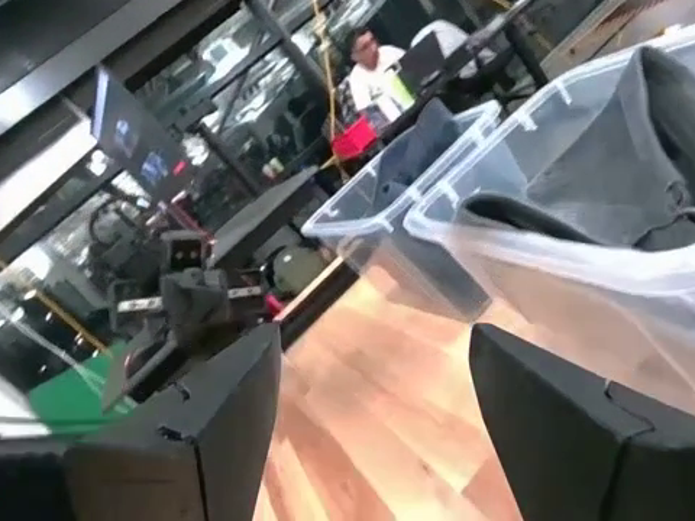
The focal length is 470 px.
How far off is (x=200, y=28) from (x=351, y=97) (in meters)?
1.62

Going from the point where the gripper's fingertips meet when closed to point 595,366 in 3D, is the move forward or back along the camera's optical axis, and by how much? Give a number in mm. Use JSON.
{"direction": "forward", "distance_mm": 214}

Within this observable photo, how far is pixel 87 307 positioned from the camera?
371.1 centimetres

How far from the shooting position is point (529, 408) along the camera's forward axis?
0.08m

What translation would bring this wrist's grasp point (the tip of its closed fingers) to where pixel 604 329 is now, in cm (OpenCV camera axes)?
(14.0, 2.1, 16.4)

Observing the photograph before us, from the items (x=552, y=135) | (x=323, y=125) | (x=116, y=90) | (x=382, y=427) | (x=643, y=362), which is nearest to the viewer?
(x=643, y=362)

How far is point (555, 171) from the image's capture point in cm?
36.7

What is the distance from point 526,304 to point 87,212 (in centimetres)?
401.1

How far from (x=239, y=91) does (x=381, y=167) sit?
3657mm

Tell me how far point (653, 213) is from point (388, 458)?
0.27 meters

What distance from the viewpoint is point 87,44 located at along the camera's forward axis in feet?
11.44

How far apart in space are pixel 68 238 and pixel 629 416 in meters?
4.23

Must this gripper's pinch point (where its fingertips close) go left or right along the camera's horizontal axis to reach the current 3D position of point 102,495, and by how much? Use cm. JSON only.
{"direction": "left", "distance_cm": 2.9}

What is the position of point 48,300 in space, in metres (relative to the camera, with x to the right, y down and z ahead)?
(-2.343, 0.312, 3.605)

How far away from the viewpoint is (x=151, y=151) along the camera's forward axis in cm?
130.2

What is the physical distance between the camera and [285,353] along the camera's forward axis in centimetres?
75.5

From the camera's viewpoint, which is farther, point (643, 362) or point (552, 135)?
point (552, 135)

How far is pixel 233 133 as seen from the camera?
394.4 cm

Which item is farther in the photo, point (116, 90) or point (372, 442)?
point (116, 90)

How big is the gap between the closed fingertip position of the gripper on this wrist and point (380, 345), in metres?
0.47

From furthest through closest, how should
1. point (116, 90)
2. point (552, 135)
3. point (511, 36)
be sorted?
point (511, 36) > point (116, 90) > point (552, 135)

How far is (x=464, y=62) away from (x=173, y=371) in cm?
234.2

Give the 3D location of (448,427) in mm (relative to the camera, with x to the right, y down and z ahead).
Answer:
(80, 134, 377)

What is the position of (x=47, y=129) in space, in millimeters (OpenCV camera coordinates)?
(-2298, -1001, 3514)

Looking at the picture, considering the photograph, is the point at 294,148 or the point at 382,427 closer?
the point at 382,427

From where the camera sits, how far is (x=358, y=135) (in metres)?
2.50

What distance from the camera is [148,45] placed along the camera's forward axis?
372.5cm
